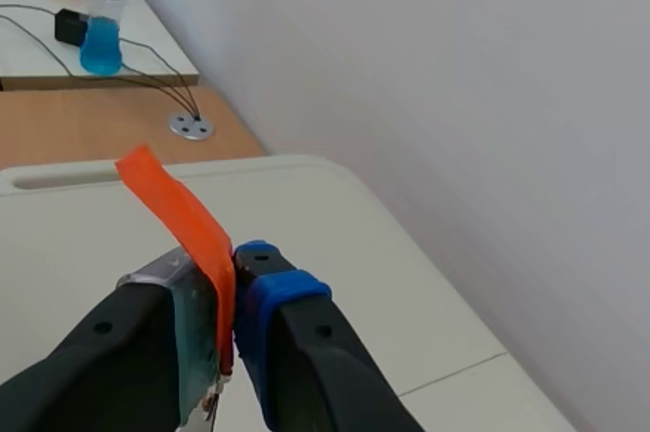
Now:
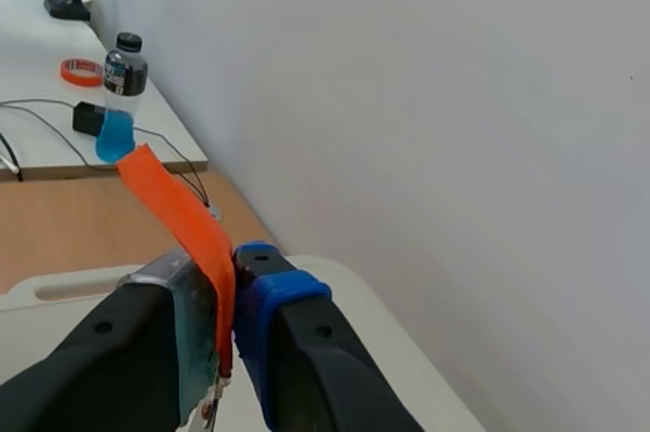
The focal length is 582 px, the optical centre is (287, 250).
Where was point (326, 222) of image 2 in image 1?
[322, 133]
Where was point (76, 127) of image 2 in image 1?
[58, 37]
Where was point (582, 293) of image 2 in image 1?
[591, 192]
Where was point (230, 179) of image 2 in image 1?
[222, 94]
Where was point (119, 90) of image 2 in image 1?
out of view
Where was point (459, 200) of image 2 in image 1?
[464, 100]
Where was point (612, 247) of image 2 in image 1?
[626, 141]
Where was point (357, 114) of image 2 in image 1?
[356, 13]
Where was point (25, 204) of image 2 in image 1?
[6, 114]
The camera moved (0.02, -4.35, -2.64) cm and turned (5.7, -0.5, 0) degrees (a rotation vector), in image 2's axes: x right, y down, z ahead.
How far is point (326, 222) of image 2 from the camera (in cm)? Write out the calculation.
Same point in image 1: (322, 133)
Lens distortion: small
With the camera's turn undone = (322, 133) rotated by (-5.7, 0.5, 0) degrees = (327, 192)
Shift in y = 192 - 222 = -30 px
Pixels from centre = 192 - 250 = -58 px
Depth = (focal length × move down - pixels from centre × move ahead) / shift = (582 × (-4.35) - (-58) × (-2.64)) / (-30) = (-2531.7 - 153.12) / (-30) = -2684.82 / (-30) = 89.5 cm
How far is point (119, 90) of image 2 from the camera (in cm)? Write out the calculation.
Same point in image 1: out of view, so can't triangulate
Depth ≈ 94.0 cm
